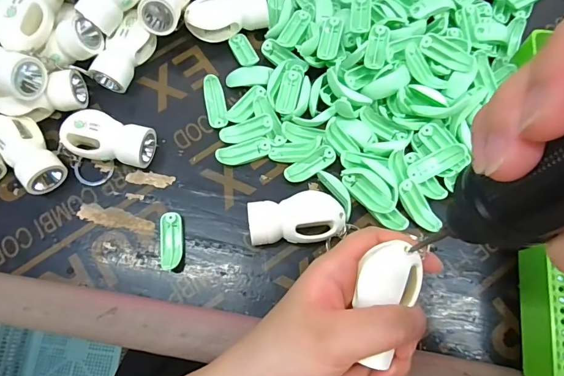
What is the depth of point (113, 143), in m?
0.28
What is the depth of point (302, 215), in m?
0.26
